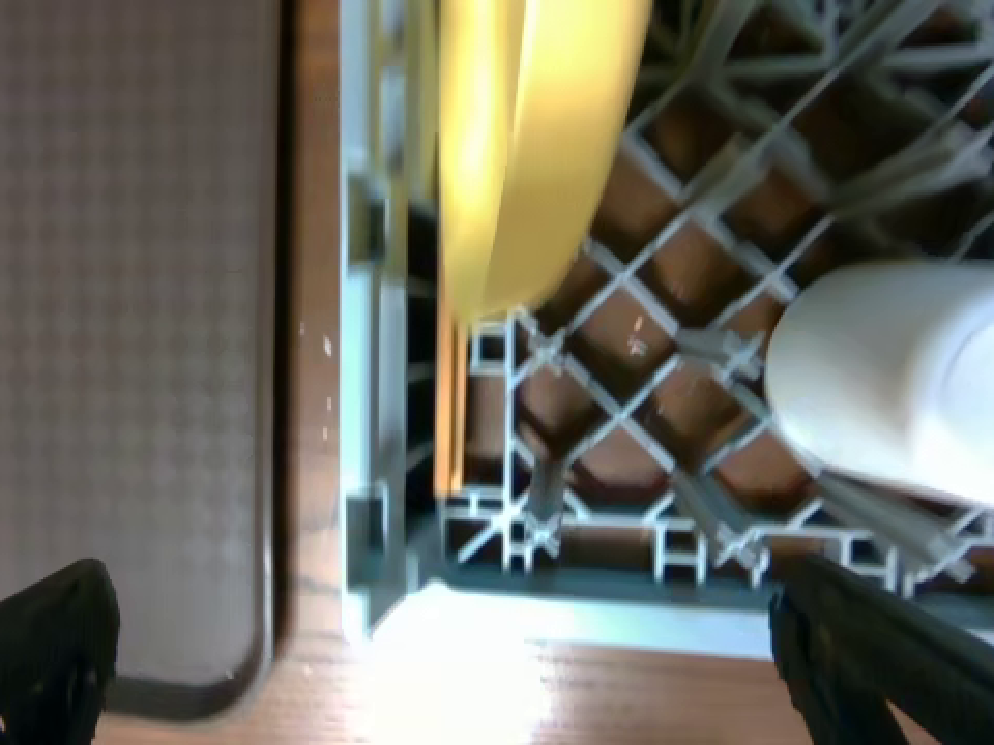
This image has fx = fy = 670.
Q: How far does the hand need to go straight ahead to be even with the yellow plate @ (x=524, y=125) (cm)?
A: 5cm.
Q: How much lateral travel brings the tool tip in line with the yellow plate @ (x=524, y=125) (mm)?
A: 15mm to the right.
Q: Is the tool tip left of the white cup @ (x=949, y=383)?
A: Yep.
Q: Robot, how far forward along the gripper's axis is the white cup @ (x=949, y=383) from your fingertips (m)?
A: 0.07m.
